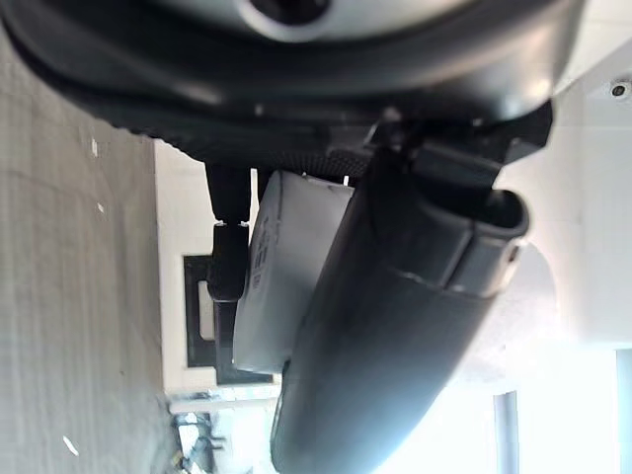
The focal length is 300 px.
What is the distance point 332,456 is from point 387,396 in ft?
0.074

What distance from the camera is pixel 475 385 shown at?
0.354 ft

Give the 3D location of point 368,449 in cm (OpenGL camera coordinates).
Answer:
(0.9, -4.9, -7.3)

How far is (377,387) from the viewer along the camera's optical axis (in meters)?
0.066

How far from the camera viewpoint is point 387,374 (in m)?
0.064

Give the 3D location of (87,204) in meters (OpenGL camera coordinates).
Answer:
(-0.771, 0.141, -0.950)

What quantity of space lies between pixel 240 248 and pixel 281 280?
0.166 feet

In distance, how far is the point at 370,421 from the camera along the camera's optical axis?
6.9 cm

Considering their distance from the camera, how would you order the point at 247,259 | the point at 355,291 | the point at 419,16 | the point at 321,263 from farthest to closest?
the point at 247,259, the point at 321,263, the point at 355,291, the point at 419,16

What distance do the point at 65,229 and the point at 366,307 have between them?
109.9cm

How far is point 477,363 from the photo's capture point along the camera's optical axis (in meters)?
0.105

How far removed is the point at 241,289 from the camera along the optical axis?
0.412ft

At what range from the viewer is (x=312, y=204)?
0.316 ft

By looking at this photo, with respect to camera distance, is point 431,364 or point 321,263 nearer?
point 431,364

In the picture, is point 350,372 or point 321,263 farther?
point 321,263

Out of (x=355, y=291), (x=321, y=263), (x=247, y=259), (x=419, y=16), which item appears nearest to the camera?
(x=419, y=16)

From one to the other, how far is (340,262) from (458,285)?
0.023 metres

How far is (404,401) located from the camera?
0.067m

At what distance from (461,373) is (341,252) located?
0.076 meters

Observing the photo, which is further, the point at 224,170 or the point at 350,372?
the point at 224,170

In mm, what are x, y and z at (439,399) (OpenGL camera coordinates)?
(27, -37, -73)

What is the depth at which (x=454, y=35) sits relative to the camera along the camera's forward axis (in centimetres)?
4.0

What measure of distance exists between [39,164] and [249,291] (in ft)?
3.342
